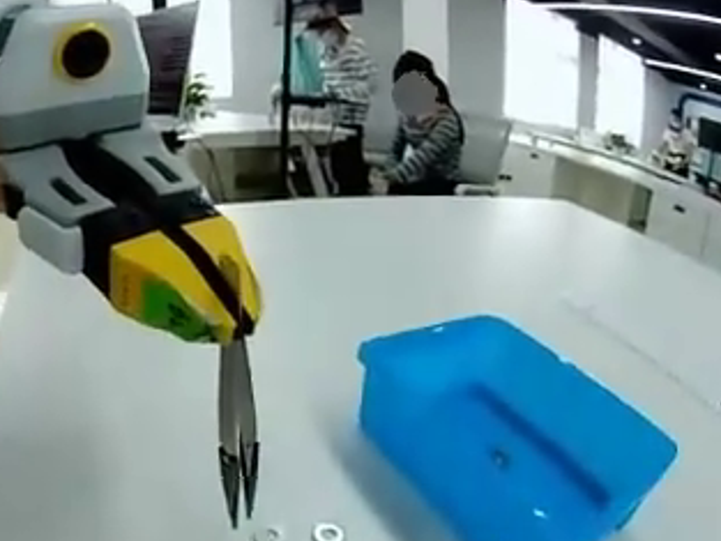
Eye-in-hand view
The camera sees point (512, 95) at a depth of 4776 mm.
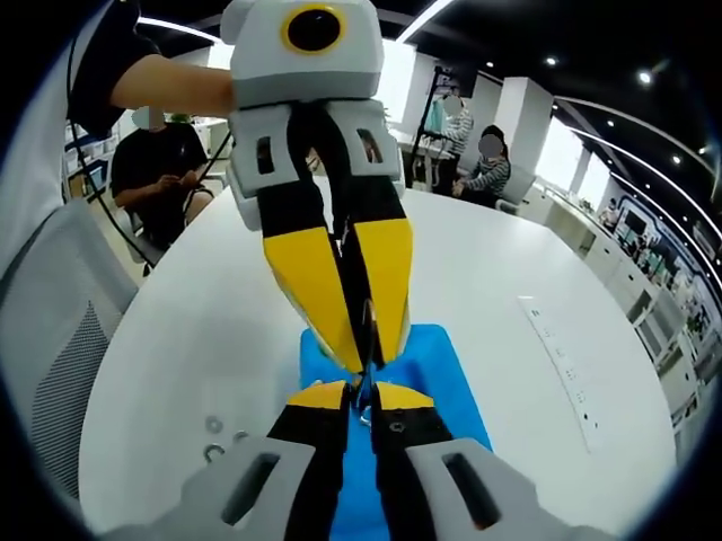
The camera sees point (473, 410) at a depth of 141 mm.
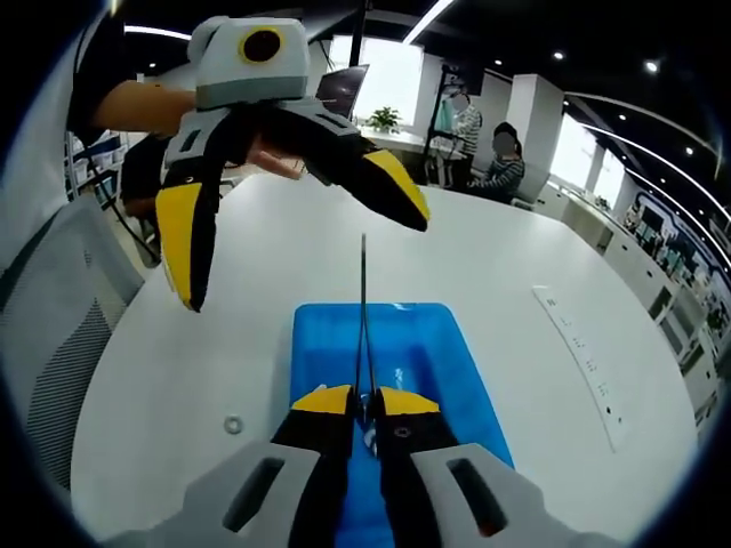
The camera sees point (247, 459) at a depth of 46 mm.
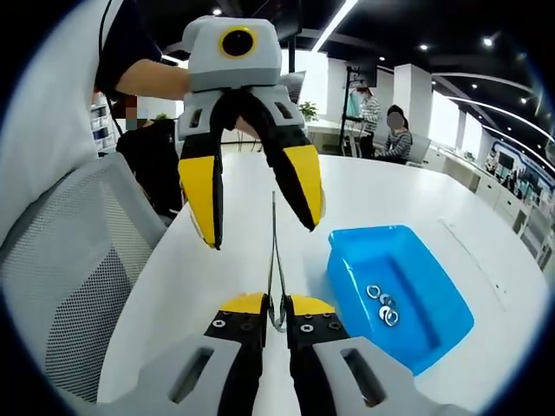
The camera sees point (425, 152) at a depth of 1623 mm.
